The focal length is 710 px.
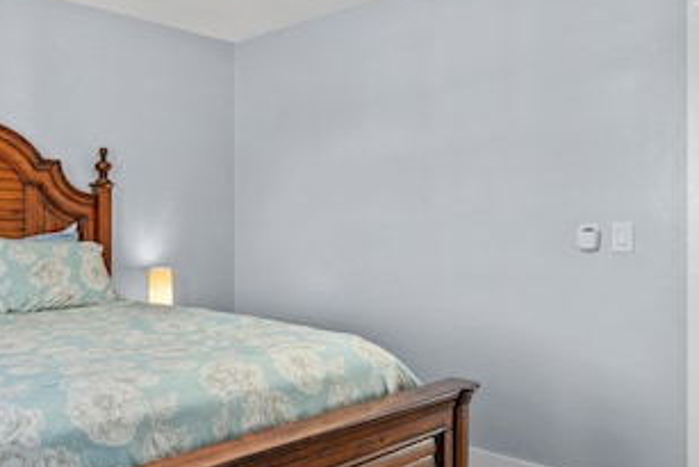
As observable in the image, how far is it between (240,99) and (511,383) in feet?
8.42

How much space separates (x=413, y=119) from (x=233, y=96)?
5.06ft

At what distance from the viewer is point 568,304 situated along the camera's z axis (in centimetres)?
336

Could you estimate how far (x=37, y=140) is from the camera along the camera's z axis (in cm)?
372

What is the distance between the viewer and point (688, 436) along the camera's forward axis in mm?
3026

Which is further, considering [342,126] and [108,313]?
[342,126]

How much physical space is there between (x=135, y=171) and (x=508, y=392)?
8.06 feet

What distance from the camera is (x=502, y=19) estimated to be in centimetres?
356

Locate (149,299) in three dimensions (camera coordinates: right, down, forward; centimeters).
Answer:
(-122, 40, 415)

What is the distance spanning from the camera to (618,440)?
3224 mm

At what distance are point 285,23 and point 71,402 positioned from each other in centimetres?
338

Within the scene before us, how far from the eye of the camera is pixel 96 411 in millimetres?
1534

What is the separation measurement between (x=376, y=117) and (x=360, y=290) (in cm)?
98

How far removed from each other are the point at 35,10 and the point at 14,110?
0.58m

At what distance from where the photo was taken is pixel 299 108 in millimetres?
4440

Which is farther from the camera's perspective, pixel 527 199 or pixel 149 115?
pixel 149 115

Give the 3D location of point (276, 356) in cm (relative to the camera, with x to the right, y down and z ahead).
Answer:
(-22, 36, 207)

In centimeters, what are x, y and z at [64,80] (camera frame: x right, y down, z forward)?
(-163, -87, 386)

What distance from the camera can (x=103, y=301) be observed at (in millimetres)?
3374

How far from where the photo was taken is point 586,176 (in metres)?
3.31

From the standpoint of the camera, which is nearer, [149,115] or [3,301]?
[3,301]
